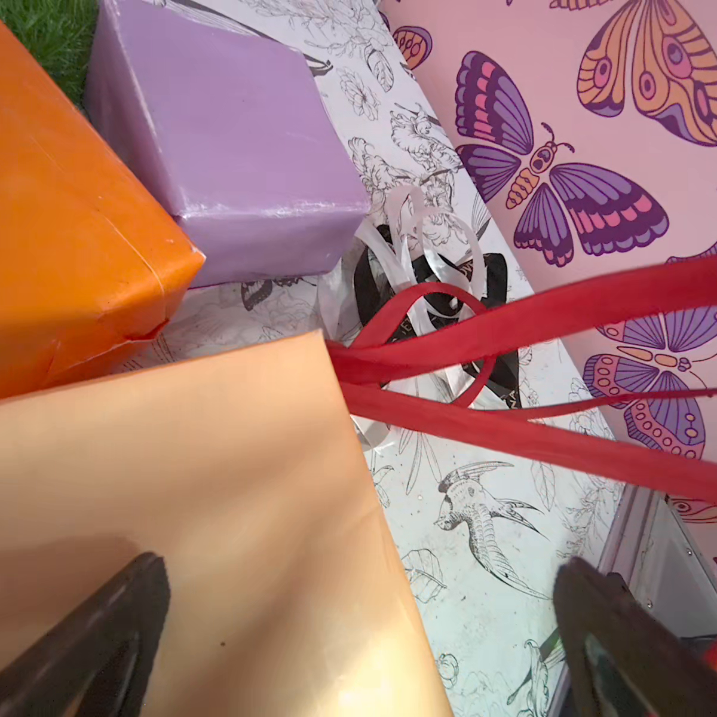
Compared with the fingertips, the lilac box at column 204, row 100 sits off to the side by 0.087 metres to the left.
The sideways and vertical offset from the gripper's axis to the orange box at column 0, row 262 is 0.129 metres to the left and 0.050 metres up.
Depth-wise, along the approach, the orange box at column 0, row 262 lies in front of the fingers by 0.079 metres.
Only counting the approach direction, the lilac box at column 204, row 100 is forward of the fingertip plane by 0.195 metres.
